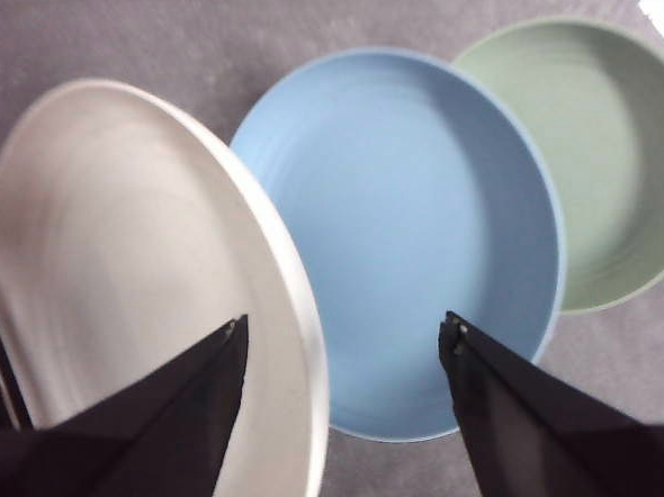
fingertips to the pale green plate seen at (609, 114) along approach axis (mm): 224
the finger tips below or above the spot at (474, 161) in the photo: below
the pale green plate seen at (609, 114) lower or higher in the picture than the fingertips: higher
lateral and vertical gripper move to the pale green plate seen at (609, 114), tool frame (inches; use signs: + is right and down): (+6.7, -1.0)
